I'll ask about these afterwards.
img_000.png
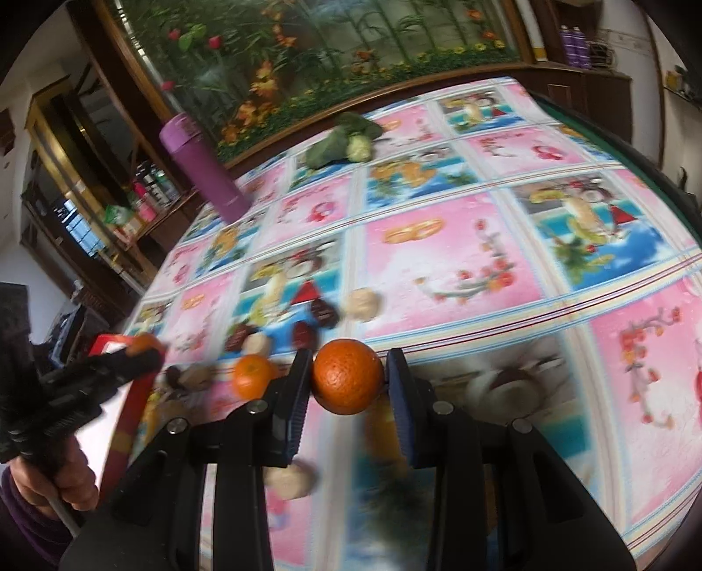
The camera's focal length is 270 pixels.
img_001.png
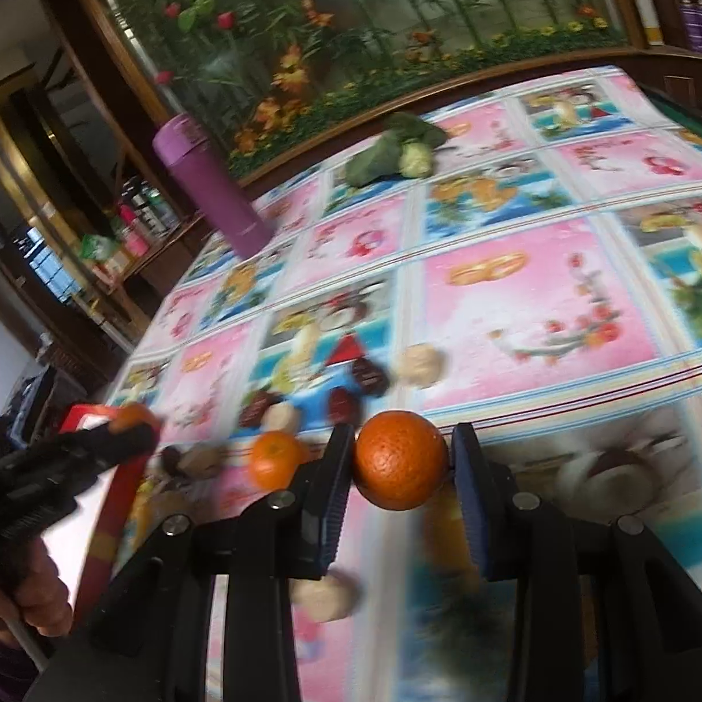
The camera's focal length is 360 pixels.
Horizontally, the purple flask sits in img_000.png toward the left.
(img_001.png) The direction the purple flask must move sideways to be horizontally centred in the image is right.
